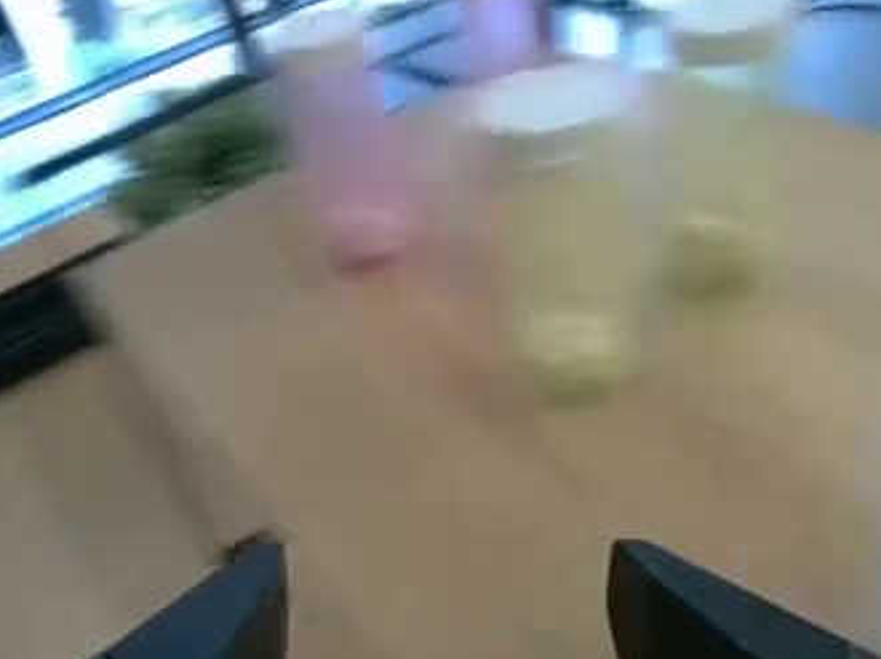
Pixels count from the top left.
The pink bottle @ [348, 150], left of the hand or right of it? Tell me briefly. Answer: Left, I think.
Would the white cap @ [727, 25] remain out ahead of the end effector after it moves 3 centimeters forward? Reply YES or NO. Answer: YES.
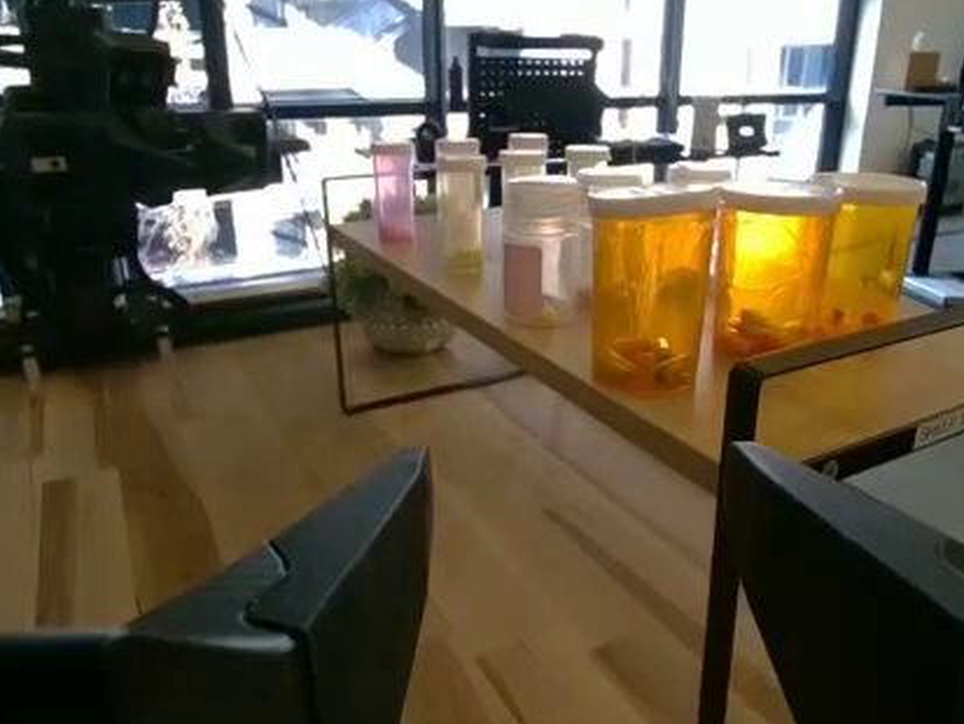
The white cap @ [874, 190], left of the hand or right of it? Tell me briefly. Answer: Right, I think.
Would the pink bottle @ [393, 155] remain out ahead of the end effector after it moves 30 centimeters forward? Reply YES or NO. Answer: YES.
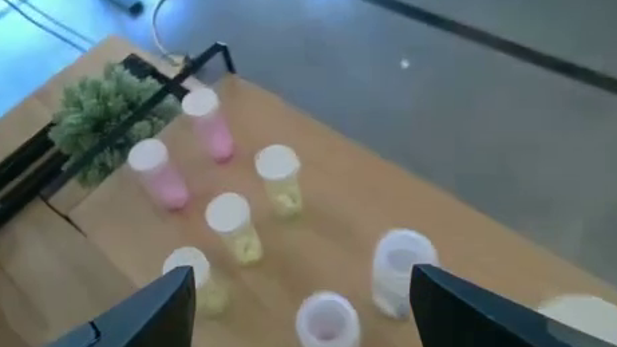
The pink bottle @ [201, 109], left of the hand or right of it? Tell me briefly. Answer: Left, I think.
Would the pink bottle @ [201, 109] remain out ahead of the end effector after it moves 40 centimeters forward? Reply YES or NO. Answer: NO.
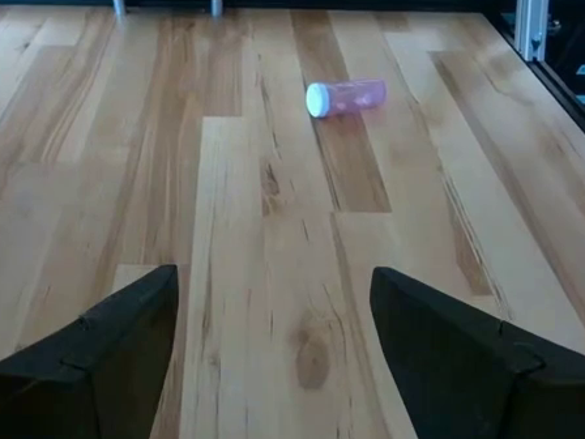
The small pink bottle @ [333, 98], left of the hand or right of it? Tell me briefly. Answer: Right, I think.
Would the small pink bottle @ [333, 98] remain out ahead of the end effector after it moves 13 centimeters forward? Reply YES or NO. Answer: YES.
